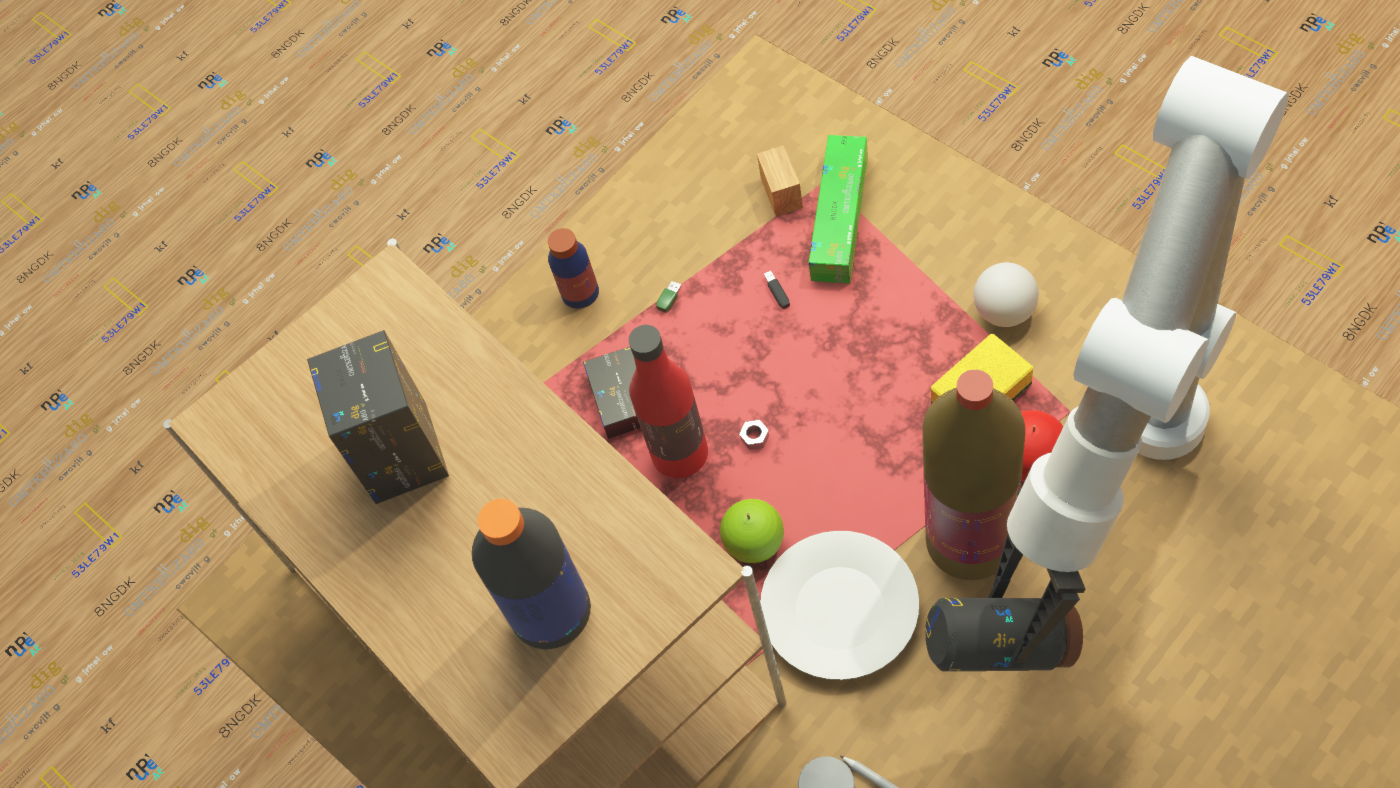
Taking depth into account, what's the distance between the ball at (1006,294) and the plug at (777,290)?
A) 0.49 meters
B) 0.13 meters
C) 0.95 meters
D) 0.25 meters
D)

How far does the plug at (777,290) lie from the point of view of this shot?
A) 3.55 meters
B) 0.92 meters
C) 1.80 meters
C)

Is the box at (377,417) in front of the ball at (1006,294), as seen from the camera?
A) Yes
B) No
A)

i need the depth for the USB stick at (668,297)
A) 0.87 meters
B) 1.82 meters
B)

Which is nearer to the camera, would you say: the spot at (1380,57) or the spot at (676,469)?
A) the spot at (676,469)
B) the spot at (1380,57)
A)

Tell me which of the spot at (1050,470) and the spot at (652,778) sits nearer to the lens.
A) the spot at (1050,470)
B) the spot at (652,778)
A)

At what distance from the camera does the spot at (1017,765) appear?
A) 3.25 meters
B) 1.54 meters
B)

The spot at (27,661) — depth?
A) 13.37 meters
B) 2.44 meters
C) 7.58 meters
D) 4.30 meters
B)

